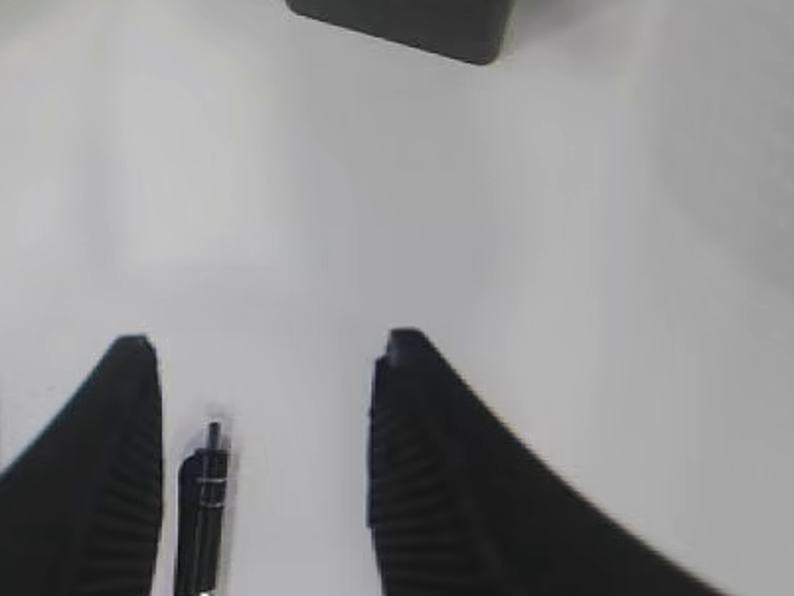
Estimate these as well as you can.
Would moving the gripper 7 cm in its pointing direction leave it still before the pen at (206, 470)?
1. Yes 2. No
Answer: 1
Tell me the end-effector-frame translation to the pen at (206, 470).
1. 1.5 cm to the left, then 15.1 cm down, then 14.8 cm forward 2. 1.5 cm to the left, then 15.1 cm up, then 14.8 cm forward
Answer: 1
